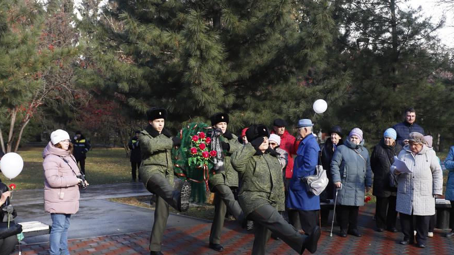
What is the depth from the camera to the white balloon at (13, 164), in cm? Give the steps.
Edge pixels: (11, 152), (11, 179)
True size parallel to the image plane ≈ 35.4 cm
Size in the image = 179 - 152 = 27 px
Focal length ≈ 520 px
Distance from the camera = focal length * true size / size in the image = 520 * 35.4 / 27 = 681.8 cm
